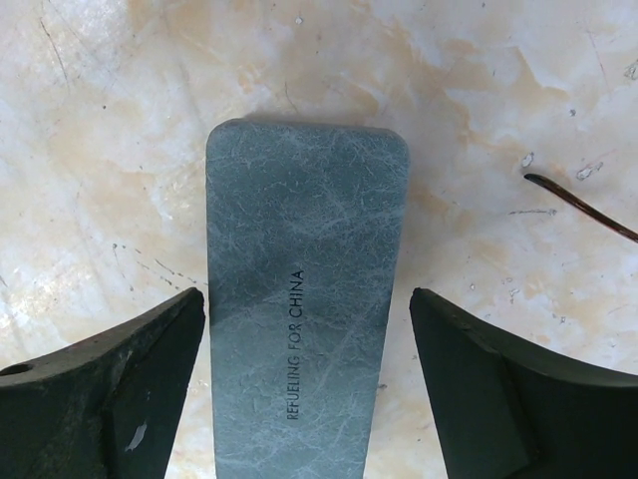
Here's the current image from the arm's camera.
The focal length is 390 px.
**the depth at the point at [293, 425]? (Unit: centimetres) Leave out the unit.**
15.9

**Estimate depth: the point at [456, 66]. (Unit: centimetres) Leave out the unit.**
14.3

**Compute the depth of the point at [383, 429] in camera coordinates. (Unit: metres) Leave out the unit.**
0.203

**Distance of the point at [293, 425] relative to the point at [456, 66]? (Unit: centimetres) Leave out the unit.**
15.3

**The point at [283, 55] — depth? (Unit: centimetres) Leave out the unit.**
14.3

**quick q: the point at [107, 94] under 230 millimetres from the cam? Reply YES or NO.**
YES

